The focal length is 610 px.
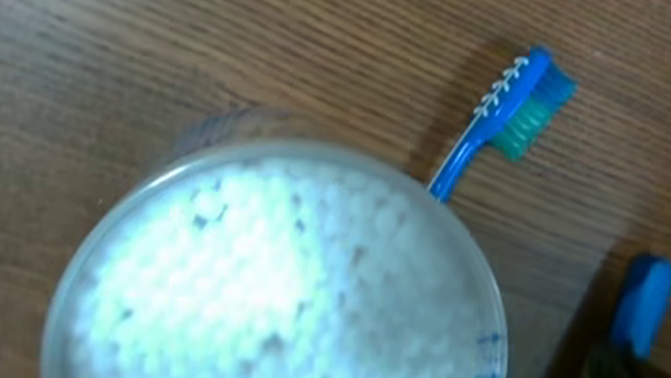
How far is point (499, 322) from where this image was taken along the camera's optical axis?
11.1 centimetres

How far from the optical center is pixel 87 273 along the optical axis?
97 mm

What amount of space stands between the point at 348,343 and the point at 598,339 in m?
0.137

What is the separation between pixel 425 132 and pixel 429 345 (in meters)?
0.088

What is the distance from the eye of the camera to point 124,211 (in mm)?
97

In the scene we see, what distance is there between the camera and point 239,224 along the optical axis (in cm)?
10.0

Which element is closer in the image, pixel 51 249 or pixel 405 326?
pixel 405 326

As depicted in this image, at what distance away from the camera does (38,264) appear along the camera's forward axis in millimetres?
176

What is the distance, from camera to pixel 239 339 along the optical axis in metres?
0.106

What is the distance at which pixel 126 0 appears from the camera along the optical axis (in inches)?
6.41

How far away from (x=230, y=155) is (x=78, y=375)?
45 millimetres

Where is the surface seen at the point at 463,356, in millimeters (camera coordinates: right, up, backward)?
(22, -30, -112)

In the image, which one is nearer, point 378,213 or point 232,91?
point 378,213

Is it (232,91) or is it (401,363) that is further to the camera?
(232,91)

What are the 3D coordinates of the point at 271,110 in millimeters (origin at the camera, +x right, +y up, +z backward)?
(-19, 23, -177)

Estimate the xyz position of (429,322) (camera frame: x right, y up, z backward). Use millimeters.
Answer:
(16, -23, -110)

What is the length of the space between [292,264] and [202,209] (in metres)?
0.018

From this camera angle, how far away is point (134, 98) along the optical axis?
16.9cm

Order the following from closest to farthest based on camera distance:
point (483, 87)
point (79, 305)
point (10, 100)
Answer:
point (79, 305), point (10, 100), point (483, 87)

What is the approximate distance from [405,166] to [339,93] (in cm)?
3.0

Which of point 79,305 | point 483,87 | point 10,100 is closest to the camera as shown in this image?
point 79,305

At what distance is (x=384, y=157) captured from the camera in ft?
0.609
